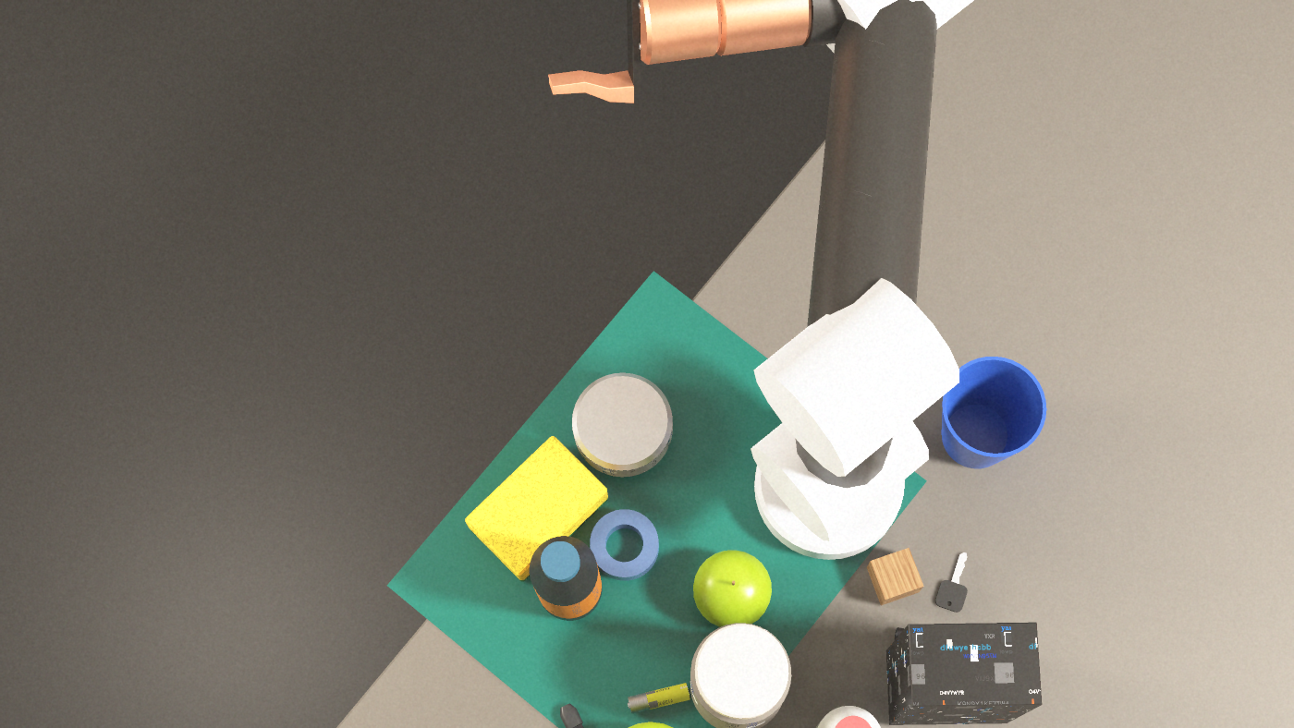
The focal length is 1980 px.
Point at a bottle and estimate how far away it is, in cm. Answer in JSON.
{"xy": [566, 577], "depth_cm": 152.0}
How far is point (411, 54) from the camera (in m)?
2.700
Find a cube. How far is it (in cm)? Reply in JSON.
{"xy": [895, 576], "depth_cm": 162.9}
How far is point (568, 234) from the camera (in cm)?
262.9
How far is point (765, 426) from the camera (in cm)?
169.8
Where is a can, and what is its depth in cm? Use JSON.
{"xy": [622, 424], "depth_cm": 166.4}
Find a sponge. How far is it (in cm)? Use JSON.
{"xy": [536, 505], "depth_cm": 164.5}
